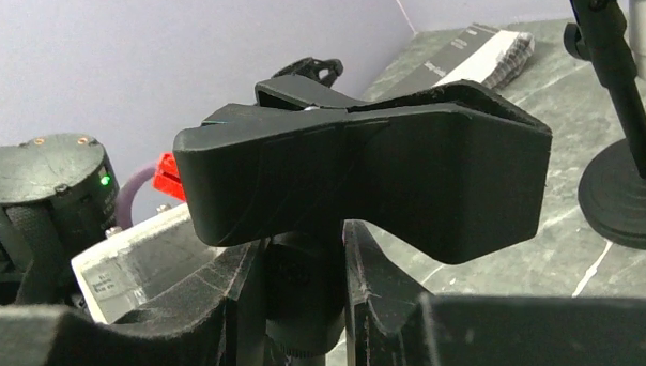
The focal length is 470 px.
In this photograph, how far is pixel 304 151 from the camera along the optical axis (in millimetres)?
101

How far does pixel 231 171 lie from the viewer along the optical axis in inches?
3.91

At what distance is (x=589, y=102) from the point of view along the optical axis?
18.35 inches

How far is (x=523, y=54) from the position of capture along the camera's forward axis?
0.560 m

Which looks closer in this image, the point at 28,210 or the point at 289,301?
the point at 289,301

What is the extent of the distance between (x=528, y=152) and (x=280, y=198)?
5.9 cm

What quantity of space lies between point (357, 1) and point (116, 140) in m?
0.458

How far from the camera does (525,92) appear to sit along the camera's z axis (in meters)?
0.537

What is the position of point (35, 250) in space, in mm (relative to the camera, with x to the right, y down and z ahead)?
(-126, 30, 205)

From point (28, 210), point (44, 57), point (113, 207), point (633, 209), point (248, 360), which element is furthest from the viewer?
point (44, 57)

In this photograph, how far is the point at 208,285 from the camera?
9.3 centimetres

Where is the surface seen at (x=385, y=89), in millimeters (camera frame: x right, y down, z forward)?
(103, -155, 763)

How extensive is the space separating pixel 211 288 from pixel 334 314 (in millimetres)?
44

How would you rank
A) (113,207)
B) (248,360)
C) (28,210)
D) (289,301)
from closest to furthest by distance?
1. (248,360)
2. (289,301)
3. (28,210)
4. (113,207)

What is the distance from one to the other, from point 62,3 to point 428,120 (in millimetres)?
654

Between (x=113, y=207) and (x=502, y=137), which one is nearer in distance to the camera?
(x=502, y=137)

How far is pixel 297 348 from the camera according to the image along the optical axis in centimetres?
12.8

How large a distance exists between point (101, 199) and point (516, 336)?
0.706ft

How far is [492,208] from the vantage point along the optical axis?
0.106m

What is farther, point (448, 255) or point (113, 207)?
point (113, 207)

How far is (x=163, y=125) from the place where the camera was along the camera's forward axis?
685mm

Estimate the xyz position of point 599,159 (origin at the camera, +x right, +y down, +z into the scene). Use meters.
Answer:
(0.238, -0.020, 0.392)

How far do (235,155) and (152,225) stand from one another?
7.1cm
